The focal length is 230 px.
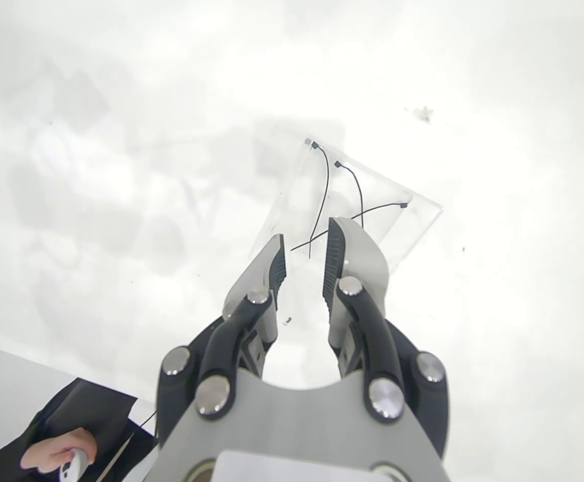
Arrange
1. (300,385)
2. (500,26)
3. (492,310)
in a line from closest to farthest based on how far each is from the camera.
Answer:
(500,26) → (492,310) → (300,385)

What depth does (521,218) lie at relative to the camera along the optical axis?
158 mm

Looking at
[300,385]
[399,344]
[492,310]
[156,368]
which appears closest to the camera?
[399,344]

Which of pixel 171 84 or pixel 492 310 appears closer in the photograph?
pixel 171 84

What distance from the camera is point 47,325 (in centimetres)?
28.5

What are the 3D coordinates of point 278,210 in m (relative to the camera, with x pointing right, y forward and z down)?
(-0.010, 0.188, -0.025)

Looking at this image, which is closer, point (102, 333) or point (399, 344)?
point (399, 344)

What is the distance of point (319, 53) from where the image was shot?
0.144m

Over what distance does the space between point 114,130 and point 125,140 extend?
0.011 meters

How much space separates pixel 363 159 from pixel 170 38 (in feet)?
0.519

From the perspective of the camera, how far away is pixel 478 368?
0.211 meters

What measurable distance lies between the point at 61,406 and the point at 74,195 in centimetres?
68.4

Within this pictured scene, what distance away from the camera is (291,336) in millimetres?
233

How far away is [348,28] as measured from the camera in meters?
0.137

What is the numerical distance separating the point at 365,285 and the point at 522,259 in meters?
0.170

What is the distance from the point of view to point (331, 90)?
150mm

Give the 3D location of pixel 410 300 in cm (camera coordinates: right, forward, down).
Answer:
(10.5, 19.7, 5.2)

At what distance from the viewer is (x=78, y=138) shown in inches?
7.62

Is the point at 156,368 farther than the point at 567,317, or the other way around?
the point at 156,368

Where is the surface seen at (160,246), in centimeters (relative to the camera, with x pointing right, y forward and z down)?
(-12.3, 22.0, 0.5)

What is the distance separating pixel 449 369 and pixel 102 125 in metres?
0.374

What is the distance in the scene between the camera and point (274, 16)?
0.141 m

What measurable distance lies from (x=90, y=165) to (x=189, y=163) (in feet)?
0.296
